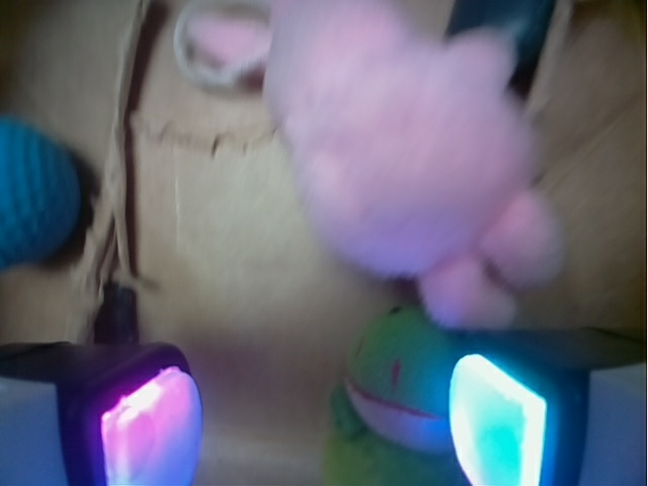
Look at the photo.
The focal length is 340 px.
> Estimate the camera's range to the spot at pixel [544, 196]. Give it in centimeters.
about 9 centimeters
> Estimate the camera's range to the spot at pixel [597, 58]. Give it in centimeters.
about 8 centimeters
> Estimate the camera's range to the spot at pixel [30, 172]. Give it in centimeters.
about 7 centimeters
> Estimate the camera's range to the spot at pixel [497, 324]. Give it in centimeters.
about 6 centimeters
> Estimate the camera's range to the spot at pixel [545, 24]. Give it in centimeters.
about 7 centimeters
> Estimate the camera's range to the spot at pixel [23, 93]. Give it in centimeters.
about 10 centimeters
